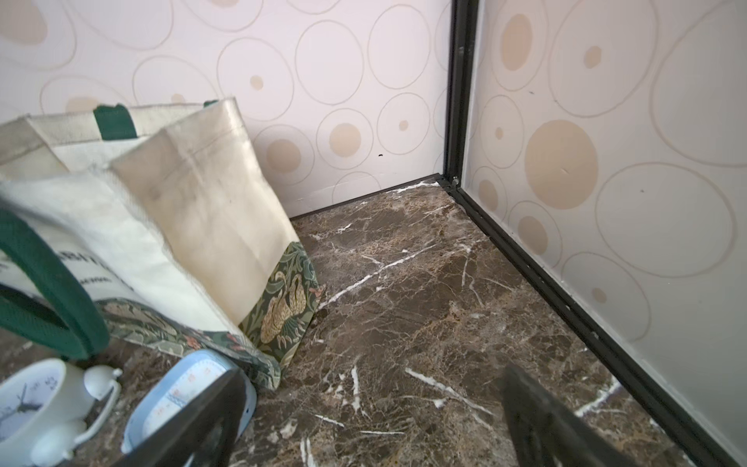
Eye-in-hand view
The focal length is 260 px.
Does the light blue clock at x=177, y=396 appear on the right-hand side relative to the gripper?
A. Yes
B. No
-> B. No
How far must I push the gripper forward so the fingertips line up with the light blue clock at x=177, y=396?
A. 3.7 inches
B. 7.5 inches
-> A. 3.7 inches
